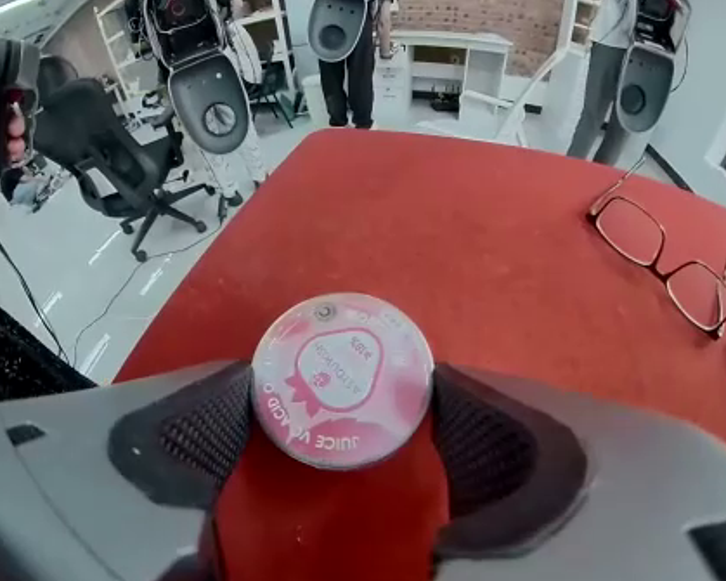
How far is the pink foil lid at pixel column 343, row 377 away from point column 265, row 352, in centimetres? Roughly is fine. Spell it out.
Three centimetres
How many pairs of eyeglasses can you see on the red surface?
One pair.
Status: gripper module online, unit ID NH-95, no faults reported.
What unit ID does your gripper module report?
My gripper module reports unit ID NH-95.
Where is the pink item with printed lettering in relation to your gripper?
It is between the two fingers of my gripper.
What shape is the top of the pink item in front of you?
Its top is round.
